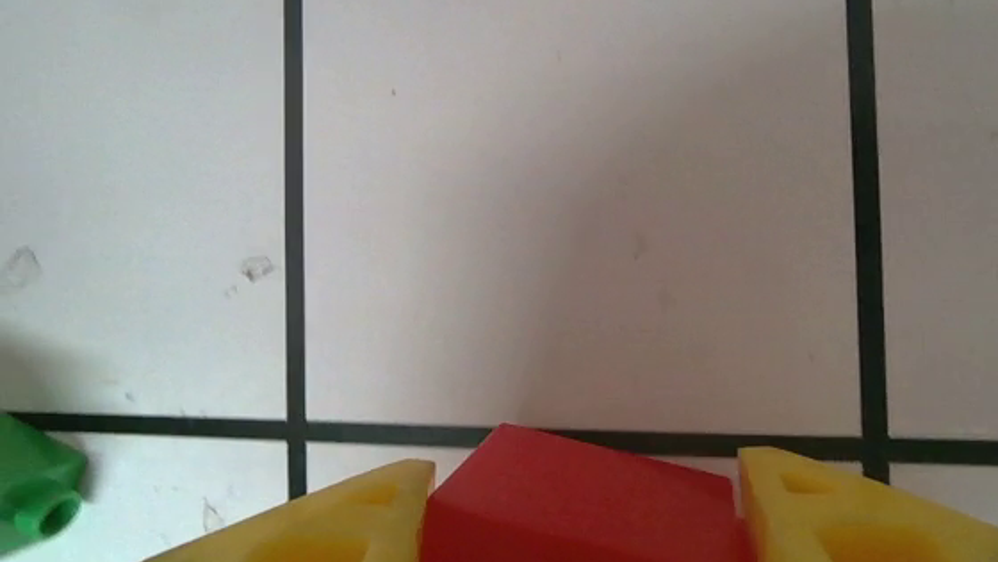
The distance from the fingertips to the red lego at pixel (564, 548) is 15 mm.
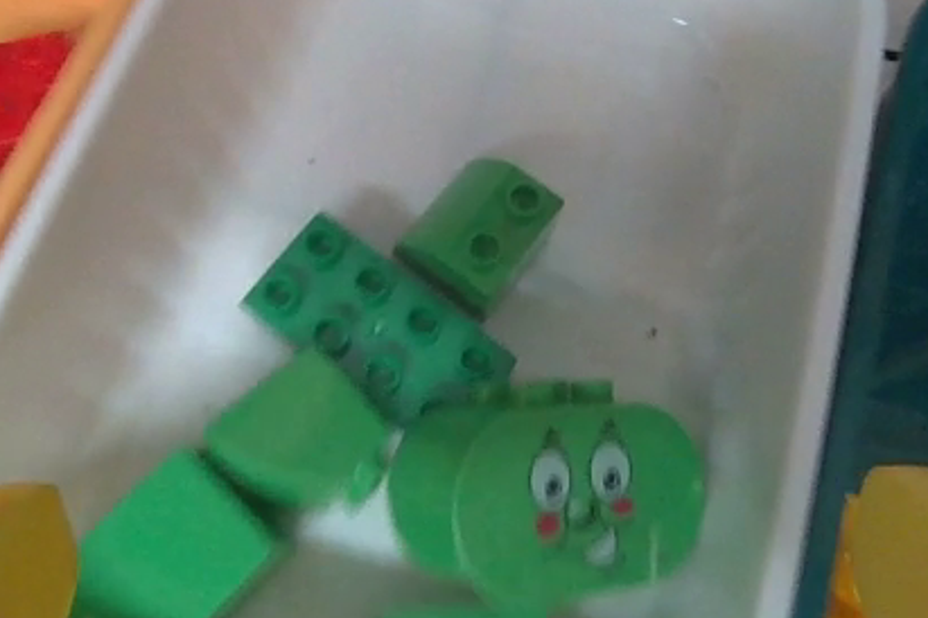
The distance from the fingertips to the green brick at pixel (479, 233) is 126 mm.
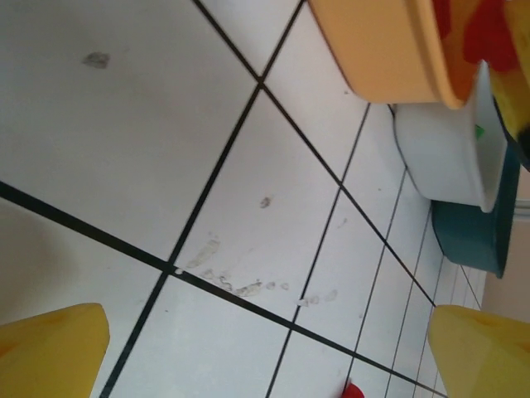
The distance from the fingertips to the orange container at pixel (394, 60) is 163 mm.
